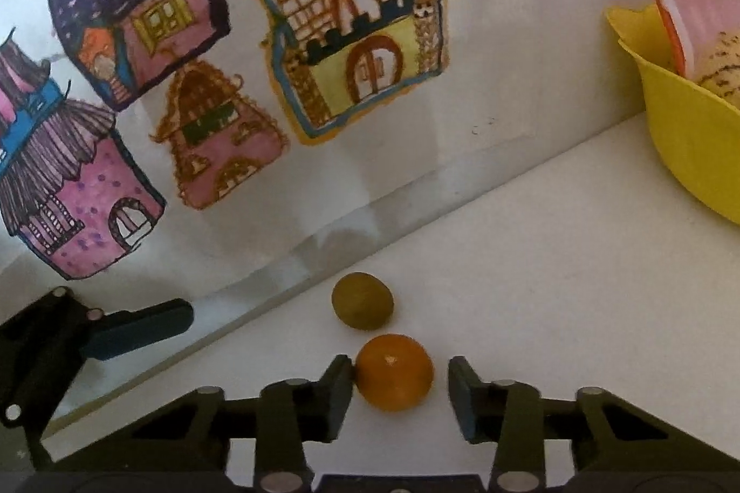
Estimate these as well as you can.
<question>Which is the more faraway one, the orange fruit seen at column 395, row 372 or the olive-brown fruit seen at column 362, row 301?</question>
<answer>The olive-brown fruit is more distant.</answer>
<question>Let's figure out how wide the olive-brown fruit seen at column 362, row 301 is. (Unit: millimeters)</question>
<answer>About 30 mm, judging by the image.</answer>
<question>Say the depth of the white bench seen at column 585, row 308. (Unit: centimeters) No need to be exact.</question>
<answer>Estimated at 18 cm.</answer>
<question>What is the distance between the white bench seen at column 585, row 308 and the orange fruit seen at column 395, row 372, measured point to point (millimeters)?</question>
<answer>Approximately 98 mm.</answer>
